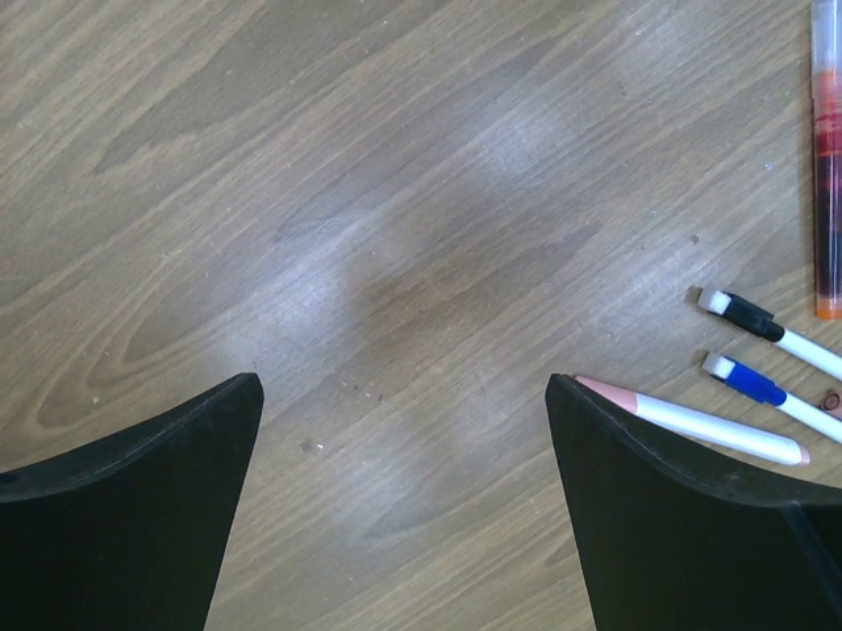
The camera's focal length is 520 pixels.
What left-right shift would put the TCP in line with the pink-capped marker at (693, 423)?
13.8 cm right

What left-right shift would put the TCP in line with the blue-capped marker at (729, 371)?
14.9 cm right

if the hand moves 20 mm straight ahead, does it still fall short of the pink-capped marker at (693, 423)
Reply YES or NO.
YES

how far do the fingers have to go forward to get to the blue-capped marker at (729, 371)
5.4 cm

